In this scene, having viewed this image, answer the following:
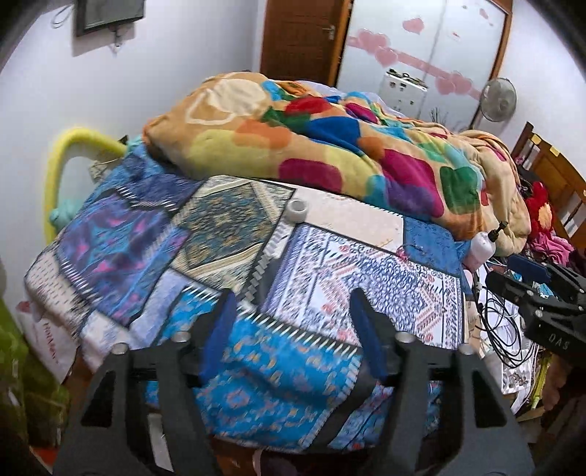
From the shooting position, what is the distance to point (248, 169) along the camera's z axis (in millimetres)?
462

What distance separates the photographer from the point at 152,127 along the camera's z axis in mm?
496

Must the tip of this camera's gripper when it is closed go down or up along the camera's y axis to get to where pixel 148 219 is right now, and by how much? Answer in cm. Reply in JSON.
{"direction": "up", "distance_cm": 6.2}

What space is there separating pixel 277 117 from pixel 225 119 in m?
0.148

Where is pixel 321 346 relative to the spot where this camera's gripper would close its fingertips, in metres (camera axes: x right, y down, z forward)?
(0.034, 0.101, 0.121)

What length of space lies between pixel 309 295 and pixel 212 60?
6.697 feet

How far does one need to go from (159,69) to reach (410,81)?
1.752 meters

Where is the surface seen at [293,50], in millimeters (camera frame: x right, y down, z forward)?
(6, -2130, 1922)

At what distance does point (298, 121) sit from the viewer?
1.833ft

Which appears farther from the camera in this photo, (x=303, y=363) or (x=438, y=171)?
(x=438, y=171)

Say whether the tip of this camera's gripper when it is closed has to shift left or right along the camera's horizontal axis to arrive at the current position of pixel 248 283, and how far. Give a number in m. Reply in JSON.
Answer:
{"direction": "left", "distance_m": 0.061}

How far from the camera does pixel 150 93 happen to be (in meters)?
0.952

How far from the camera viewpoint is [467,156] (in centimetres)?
51.7

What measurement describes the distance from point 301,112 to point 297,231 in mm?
414

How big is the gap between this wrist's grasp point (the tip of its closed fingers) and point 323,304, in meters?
0.172

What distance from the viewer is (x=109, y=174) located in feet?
1.355

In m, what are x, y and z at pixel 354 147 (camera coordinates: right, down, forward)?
(0.143, -0.209, 0.483)

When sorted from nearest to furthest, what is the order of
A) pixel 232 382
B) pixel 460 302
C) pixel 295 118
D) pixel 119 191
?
pixel 232 382, pixel 460 302, pixel 119 191, pixel 295 118

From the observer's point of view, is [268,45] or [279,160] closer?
[279,160]

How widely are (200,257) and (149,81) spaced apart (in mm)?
1331

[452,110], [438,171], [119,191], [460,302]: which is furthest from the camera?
[452,110]

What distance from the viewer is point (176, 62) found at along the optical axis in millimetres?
1016

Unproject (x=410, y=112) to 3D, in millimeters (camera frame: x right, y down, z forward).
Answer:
(904, -961, 1377)

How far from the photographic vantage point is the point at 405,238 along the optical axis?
1.246 ft

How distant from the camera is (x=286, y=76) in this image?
2.187 m

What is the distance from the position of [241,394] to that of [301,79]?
2842mm

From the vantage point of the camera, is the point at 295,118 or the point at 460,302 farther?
the point at 295,118
